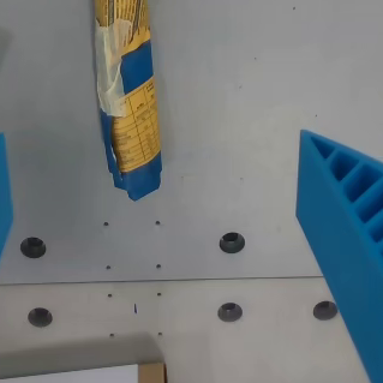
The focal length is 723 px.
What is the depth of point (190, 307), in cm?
53.9
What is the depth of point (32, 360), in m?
0.559
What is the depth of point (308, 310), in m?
0.541
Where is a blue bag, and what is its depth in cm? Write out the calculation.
Location: (128, 74)
Edge pixels: (96, 72), (153, 67)
Apparent size = √((153 − 96)² + (72 − 67)²) = 57 px
True size ≈ 3.6 cm
Depth = focal length × true size / apparent size = 723 × 3.6 / 57 = 45.7 cm
